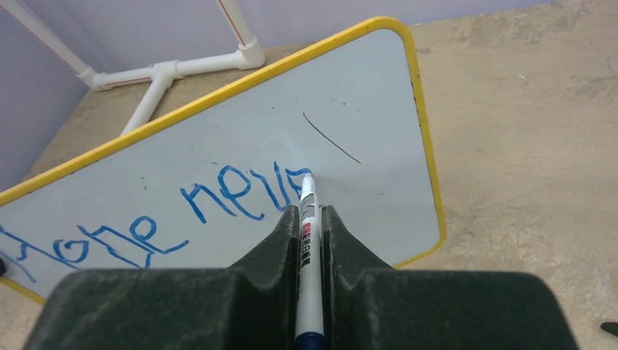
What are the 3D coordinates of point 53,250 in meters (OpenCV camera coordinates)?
(-0.167, 0.045, 0.200)

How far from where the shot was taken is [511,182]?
1.051ft

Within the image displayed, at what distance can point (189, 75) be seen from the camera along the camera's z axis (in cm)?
59.7

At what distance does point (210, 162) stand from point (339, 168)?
0.082 metres

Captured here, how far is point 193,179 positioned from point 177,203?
0.021 metres

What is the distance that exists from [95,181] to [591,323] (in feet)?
1.196

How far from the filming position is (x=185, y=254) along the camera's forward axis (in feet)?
0.739

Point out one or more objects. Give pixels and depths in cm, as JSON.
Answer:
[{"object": "thin black stroke", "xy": [329, 140], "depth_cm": 19.8}, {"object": "white marker", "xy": [309, 240], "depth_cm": 12.0}]

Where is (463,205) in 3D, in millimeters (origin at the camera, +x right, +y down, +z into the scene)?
(151, 26, 322)

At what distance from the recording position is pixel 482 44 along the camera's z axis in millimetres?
434

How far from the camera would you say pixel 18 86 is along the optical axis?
590 mm

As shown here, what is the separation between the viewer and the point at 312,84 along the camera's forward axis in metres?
0.176

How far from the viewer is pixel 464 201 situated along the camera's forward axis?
0.324 metres

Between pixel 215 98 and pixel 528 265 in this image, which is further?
pixel 528 265

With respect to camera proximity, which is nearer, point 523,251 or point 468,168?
point 523,251

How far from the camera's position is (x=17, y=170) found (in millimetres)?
580

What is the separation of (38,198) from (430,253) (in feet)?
0.954

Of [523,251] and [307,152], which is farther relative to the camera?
[523,251]
